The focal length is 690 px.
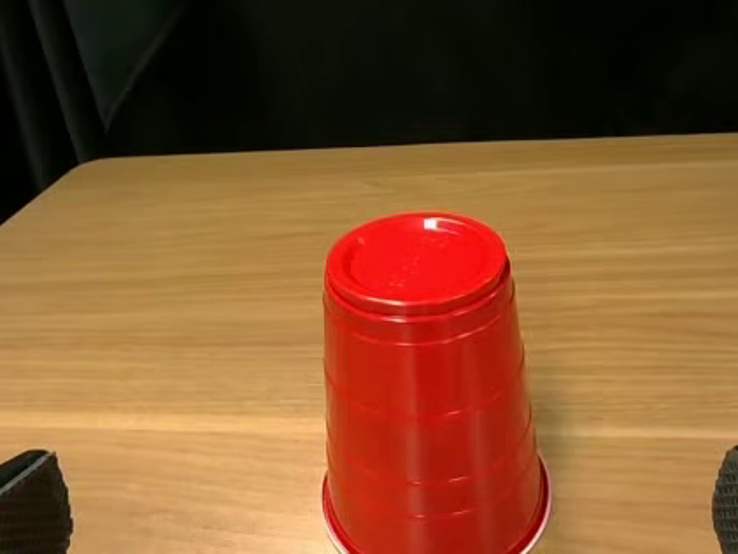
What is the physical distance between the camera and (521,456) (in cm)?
24.9

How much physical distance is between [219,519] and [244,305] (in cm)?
16.0

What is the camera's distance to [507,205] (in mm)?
500

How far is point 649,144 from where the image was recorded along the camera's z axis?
1.858ft

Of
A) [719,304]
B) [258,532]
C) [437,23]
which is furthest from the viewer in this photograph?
[437,23]

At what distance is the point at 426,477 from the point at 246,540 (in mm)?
91

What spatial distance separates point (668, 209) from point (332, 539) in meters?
0.33

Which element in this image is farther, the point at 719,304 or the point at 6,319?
the point at 6,319

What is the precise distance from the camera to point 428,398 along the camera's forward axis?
0.724ft

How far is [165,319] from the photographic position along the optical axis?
1.377 feet

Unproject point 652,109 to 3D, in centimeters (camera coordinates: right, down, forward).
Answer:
(27.7, -16.4, 65.7)

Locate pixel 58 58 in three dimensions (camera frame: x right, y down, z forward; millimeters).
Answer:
(-327, -230, 720)

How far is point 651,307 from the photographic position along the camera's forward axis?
1.240 ft

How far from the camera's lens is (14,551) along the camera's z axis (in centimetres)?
7.1

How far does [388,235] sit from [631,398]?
0.16m

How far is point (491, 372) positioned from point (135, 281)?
1.015ft

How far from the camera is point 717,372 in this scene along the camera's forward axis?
32.9 cm

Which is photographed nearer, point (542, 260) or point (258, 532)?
point (258, 532)

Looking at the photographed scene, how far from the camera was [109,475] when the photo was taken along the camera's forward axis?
31.6 centimetres

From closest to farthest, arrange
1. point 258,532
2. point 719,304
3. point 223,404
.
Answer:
point 258,532 < point 223,404 < point 719,304

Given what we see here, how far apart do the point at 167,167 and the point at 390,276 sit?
0.46m

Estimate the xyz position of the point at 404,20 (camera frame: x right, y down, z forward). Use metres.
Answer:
(0.034, -0.251, 0.662)

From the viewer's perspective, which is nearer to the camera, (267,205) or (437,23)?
(267,205)
